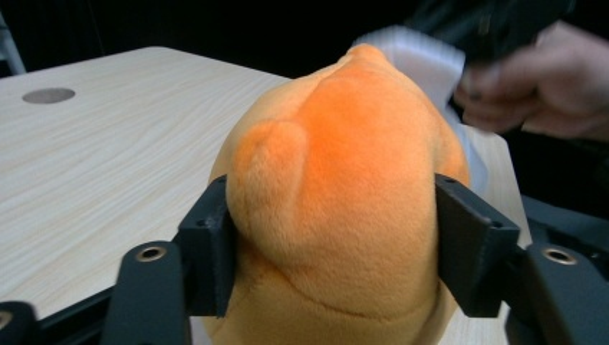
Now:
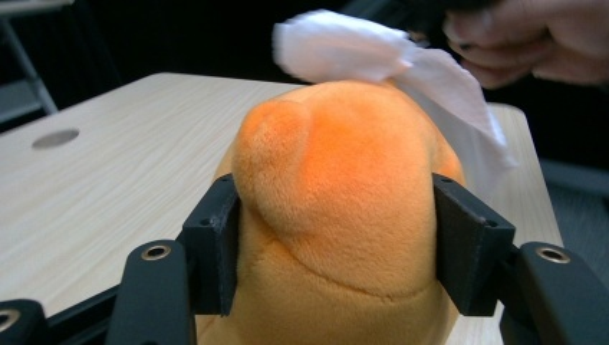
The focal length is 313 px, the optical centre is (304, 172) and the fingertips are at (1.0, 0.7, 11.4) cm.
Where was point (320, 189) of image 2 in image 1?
[406, 174]
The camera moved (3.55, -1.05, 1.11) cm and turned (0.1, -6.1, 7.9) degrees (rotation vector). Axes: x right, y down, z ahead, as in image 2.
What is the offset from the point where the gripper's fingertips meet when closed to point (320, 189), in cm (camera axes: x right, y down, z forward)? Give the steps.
Match in image 1: (406, 174)
Lens distortion: small
Corrected for the turn = (406, 174) rotated by (-0.1, 6.1, -7.9) degrees = (444, 158)
Shift in x = 444 - 320 = 124 px
Pixels from centre = 444 - 304 = 140 px
Depth = (focal length × move right - pixels from centre × move ahead) / shift = (313 × 3.55 - 140 × 1.11) / 124 = (1111.15 - 155.4) / 124 = 955.75 / 124 = 7.7 cm
Right of the camera = (x - centre x) × depth / focal length = (320 - 304) × 7.7 / 313 = 0.4 cm
Down from the camera = (y - centre y) × depth / focal length = (189 - 172) × 7.7 / 313 = 0.4 cm
Offset = (right, down, depth) - fingertips = (0.4, 0.4, 7.7) - (1.0, 0.7, 11.4) = (-0.6, -0.3, -3.7) cm
Between the fingers? maybe
